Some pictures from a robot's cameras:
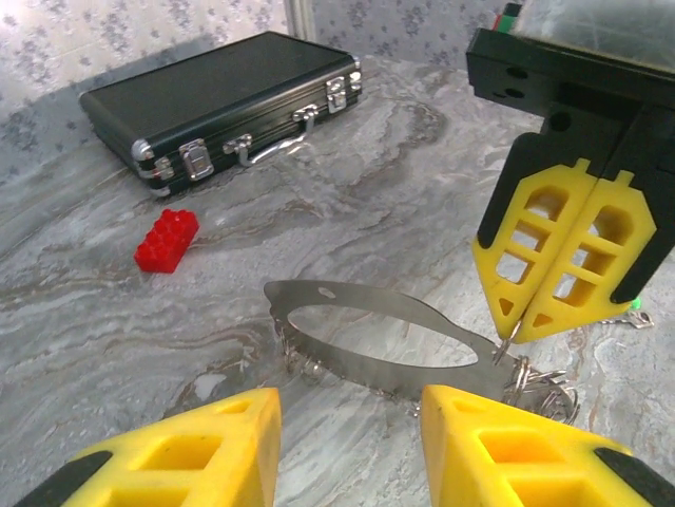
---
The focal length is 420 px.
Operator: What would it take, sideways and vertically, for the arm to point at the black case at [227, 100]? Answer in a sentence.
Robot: For a straight-on approach to the black case at [227, 100], shift the end effector 13.3 centimetres to the left and 2.8 centimetres up.
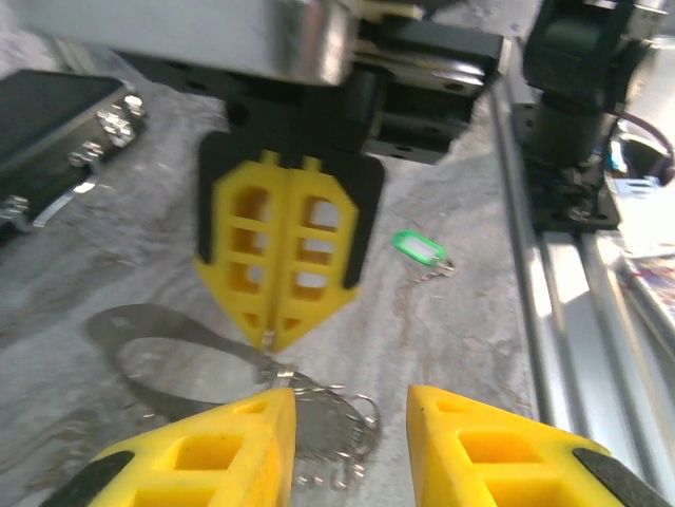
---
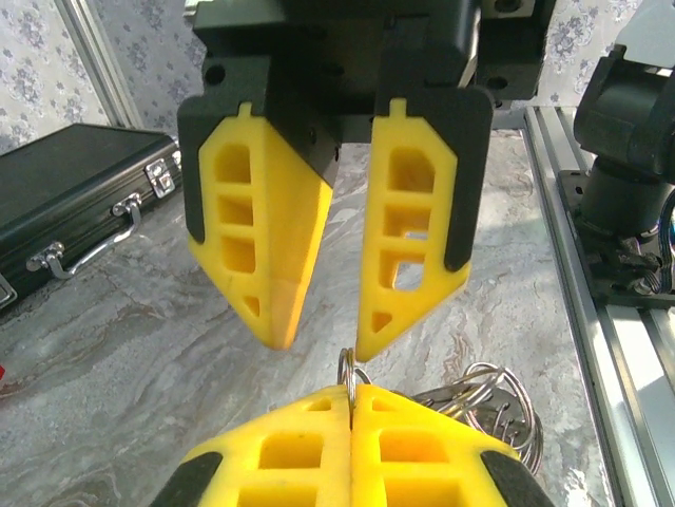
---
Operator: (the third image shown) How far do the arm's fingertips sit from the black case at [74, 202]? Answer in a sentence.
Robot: The black case at [74, 202] is located 41.1 centimetres from the end effector's fingertips.
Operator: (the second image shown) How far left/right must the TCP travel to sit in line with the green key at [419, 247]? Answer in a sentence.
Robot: The arm's lateral step to align the jaws with the green key at [419, 247] is 6.1 centimetres to the right.
